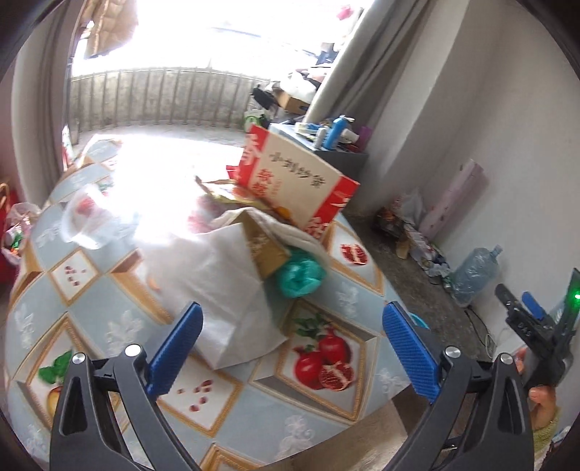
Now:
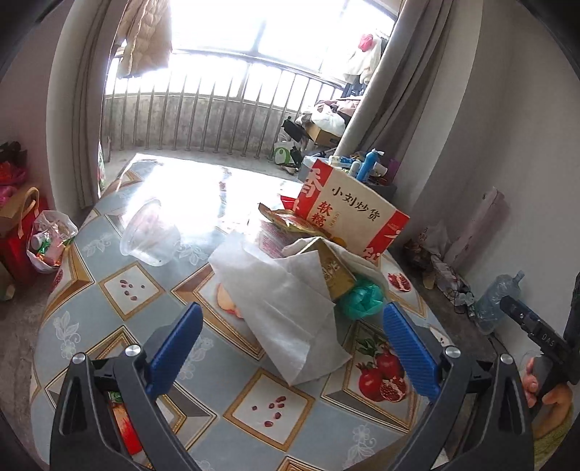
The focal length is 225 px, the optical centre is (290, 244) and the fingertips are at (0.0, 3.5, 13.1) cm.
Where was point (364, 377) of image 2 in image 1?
[301, 362]
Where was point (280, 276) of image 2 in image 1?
[202, 252]
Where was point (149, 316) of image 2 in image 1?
[89, 300]
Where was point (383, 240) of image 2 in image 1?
[330, 208]
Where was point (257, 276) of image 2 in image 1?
[178, 253]
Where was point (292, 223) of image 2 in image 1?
[225, 194]
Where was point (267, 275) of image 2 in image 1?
[188, 251]
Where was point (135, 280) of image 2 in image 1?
[78, 265]
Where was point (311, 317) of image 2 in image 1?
[236, 296]
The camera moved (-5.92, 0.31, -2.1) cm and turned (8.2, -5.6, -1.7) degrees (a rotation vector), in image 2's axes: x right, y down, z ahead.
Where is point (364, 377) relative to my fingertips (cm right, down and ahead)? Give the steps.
Same point in image 1: (301, 362)
Lens distortion: too large to triangulate
Estimated depth ≈ 22.2 cm
Right of the camera ≈ 8.8 cm
Down from the camera ≈ 15.8 cm
Offset = (right, down, depth) - fingertips = (8.8, 15.8, 22.2) - (0.0, 3.5, 13.1) = (8.8, 12.3, 9.1) cm
Between the fingers? no
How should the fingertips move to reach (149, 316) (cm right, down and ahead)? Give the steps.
Same point in image 1: (89, 300)
Lens distortion: too large to triangulate
Estimated depth ≈ 20.3 cm
Right of the camera ≈ -15.5 cm
Down from the camera ≈ 7.8 cm
Offset = (right, down, depth) - fingertips = (-15.5, 7.8, 20.3) - (0.0, 3.5, 13.1) = (-15.5, 4.3, 7.2) cm
Between the fingers? no
